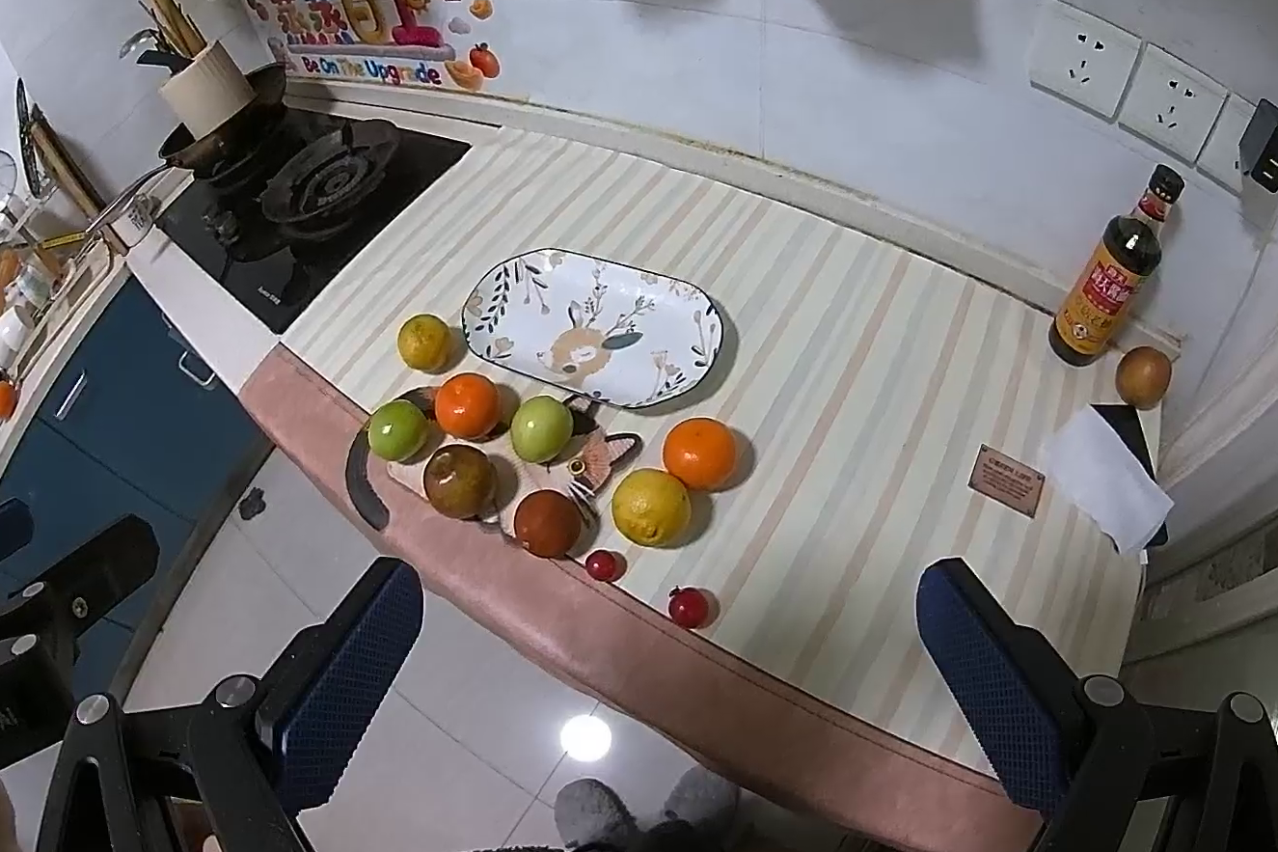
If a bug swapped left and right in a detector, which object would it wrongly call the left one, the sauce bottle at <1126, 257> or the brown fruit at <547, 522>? the sauce bottle
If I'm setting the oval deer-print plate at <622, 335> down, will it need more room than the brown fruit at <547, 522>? yes
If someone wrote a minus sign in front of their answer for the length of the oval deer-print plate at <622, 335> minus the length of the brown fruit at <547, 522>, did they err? yes
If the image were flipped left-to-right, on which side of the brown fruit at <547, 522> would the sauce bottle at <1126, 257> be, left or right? left
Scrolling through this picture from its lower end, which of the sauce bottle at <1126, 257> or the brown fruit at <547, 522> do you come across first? the brown fruit
